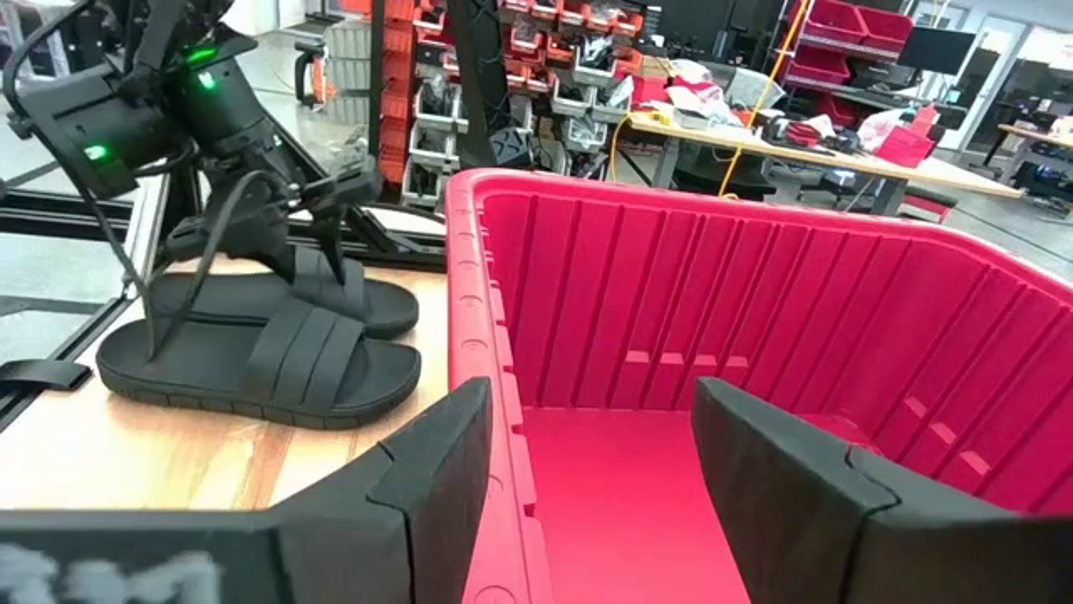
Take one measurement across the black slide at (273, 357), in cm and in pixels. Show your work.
Physical size ~ 24.9 cm
Opposite edges: (112, 333), (416, 380)
Size in the image = sqrt((416 - 112)**2 + (380 - 333)**2) = 308 px
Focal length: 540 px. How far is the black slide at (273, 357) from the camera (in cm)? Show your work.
Distance from the camera = focal length * physical size / size in the image = 540 * 24.9 / 308 = 43.7 cm
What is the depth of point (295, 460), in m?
0.401
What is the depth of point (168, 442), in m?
0.394
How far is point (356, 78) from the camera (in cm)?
259.2
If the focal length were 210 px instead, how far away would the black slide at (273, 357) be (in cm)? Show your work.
Distance from the camera = focal length * physical size / size in the image = 210 * 24.9 / 308 = 17.0 cm
